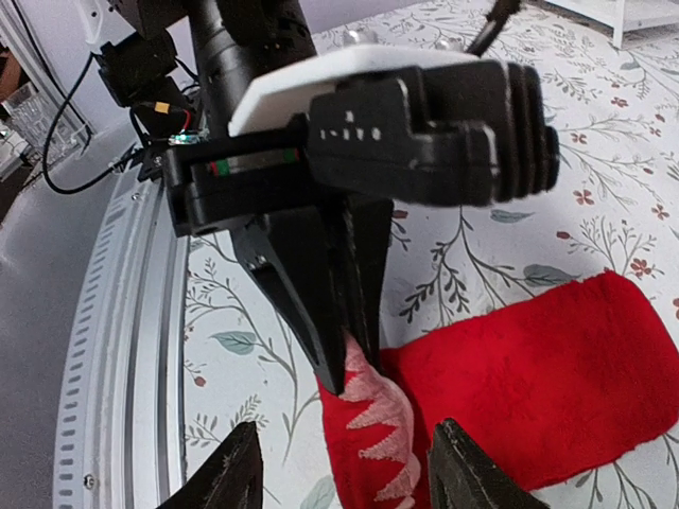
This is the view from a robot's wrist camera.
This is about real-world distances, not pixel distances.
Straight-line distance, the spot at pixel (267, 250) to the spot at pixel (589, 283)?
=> They're about 14.5 cm apart.
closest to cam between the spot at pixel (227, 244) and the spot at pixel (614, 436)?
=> Looks like the spot at pixel (614, 436).
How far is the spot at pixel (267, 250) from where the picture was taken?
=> That's 11.9 cm.
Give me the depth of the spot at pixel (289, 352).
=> Somewhere near 18.5 cm.
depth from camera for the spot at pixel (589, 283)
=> Depth: 14.4 cm.
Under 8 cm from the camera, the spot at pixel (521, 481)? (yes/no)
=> no
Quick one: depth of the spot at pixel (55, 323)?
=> The spot at pixel (55, 323) sits about 26.2 cm away.
